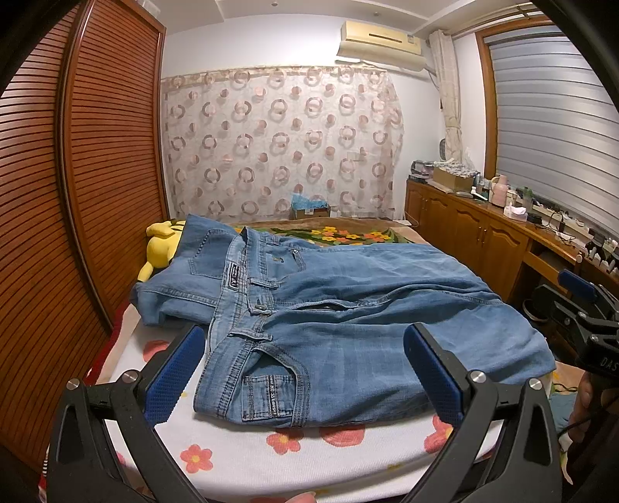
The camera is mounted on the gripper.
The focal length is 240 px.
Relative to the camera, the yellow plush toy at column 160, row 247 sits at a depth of 80.3 cm.
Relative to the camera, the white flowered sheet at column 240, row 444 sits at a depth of 16.2 cm.
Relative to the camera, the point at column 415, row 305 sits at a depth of 31.4 cm.
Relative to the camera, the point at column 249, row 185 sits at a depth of 183.3 cm.
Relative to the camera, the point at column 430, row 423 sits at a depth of 17.6 cm.
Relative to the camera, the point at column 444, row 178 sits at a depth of 147.9 cm.
